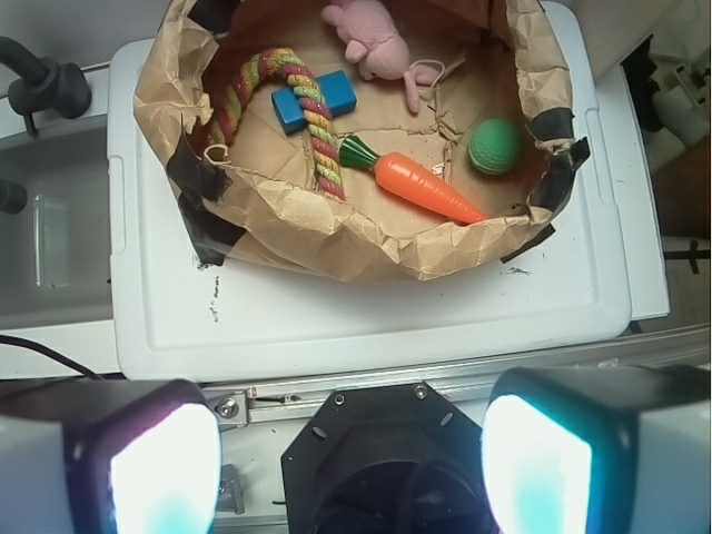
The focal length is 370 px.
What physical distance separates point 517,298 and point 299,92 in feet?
0.82

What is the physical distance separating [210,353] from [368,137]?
22.8cm

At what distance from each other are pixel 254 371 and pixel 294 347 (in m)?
0.04

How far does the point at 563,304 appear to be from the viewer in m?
0.32

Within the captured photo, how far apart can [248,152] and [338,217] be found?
13.0cm

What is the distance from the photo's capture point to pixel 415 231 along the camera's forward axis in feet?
0.95

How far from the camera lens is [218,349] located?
12.53 inches

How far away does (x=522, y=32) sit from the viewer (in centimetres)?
20.2

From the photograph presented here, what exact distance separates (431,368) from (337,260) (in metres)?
0.15

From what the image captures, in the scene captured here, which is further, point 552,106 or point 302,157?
point 302,157

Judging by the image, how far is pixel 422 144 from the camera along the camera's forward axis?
30.0 cm

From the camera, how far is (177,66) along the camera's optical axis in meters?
0.21

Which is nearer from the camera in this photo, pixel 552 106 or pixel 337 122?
pixel 552 106

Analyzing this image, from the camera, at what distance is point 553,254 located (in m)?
0.32

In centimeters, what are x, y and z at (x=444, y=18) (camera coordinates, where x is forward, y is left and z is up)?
(29.3, -8.9, 21.2)

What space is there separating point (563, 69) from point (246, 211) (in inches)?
8.01

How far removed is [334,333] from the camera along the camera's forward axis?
12.50 inches

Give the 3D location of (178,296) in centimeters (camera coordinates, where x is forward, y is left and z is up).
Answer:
(32.2, 14.2, -2.1)

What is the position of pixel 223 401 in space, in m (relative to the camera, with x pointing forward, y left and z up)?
(0.314, 0.100, -0.111)

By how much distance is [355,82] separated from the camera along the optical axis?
0.30 meters

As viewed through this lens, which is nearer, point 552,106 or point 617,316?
point 552,106
